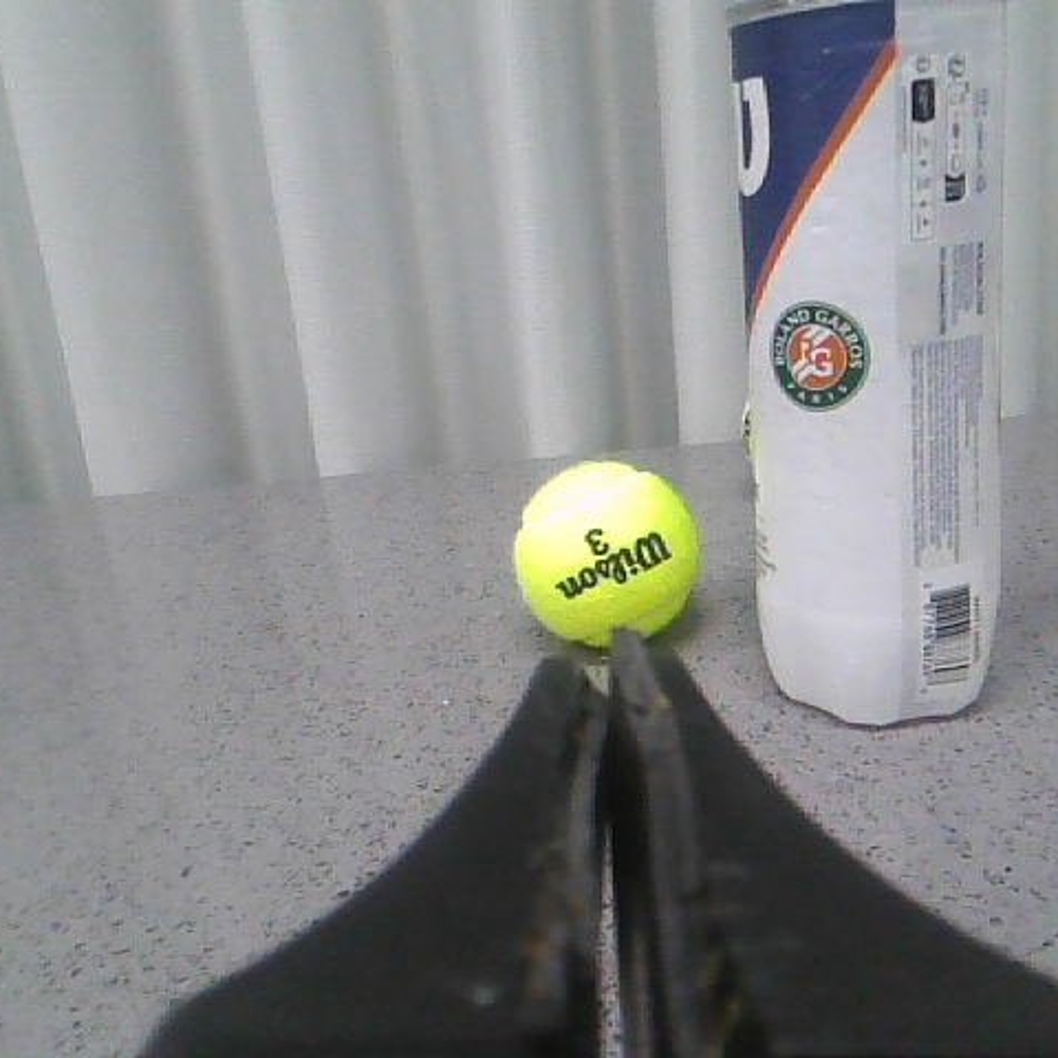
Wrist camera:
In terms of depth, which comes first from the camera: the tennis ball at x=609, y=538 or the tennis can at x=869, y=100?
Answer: The tennis can.
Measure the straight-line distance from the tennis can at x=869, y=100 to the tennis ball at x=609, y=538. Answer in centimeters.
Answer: 16.5 centimeters.
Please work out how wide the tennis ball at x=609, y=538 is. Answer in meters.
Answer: 0.066 meters.
